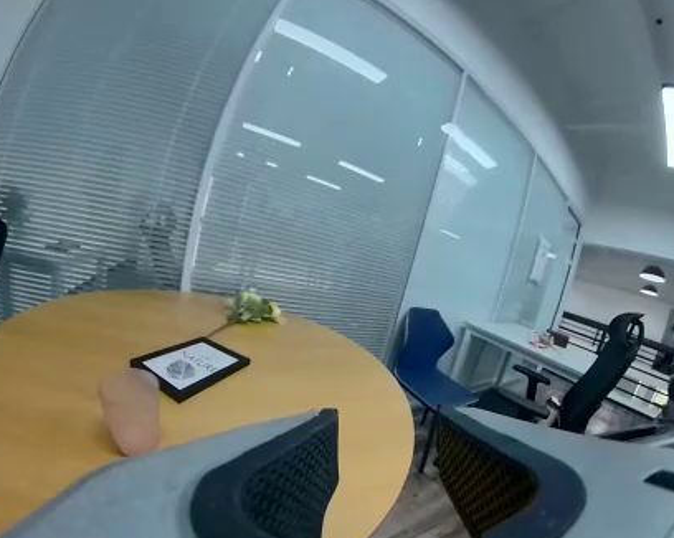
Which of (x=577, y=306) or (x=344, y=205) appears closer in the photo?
(x=344, y=205)

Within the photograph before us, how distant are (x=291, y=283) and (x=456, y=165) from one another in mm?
1205

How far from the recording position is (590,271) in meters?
2.674

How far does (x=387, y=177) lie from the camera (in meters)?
1.220

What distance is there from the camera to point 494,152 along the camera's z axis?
1.512 metres

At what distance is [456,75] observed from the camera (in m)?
1.256

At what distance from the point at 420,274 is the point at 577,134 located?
278.6cm

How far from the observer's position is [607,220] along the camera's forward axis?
2.313 meters

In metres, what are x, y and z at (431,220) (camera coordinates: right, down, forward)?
(0.550, -0.294, 1.380)

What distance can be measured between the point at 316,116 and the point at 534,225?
2169 millimetres

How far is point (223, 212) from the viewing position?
969 millimetres

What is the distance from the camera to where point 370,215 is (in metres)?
1.226

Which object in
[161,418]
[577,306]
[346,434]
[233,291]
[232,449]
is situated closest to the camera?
[232,449]

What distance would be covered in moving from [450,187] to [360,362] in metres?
1.215

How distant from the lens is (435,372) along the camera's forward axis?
1.431 metres

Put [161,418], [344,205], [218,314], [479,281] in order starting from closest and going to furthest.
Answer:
[161,418] < [218,314] < [344,205] < [479,281]

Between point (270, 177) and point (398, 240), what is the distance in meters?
0.722

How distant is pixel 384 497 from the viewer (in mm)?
262

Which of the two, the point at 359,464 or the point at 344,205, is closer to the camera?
the point at 359,464

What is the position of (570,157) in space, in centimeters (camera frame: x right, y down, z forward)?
(268.8, -140.9, 205.7)

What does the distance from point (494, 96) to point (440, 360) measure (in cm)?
202.1

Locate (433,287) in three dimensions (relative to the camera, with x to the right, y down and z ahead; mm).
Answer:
(609, 118, 1490)
